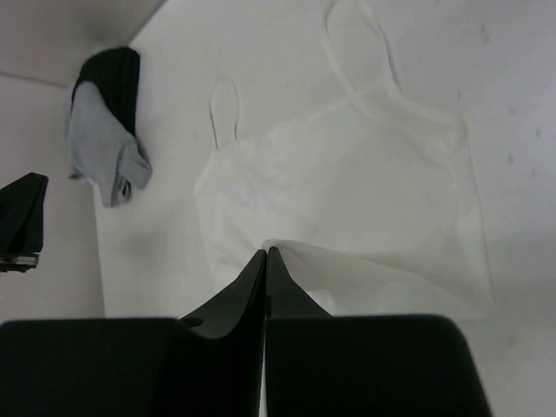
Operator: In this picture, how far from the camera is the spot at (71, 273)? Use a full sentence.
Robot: The range from the camera to the spot at (71, 273) is 757 millimeters.
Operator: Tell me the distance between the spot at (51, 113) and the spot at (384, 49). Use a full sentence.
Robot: The 3D distance between the spot at (51, 113) and the spot at (384, 49) comes to 792 millimeters.
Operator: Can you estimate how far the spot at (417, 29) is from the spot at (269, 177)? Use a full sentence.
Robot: Measured in 3D, the distance from the spot at (269, 177) to the spot at (417, 29) is 187 millimeters.
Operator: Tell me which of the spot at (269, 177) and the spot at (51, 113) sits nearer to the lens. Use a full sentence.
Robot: Looking at the spot at (269, 177) and the spot at (51, 113), the camera sits closer to the spot at (269, 177).
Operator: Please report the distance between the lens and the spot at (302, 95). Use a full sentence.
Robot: Along the camera's viewing axis, the spot at (302, 95) is 326 millimeters out.
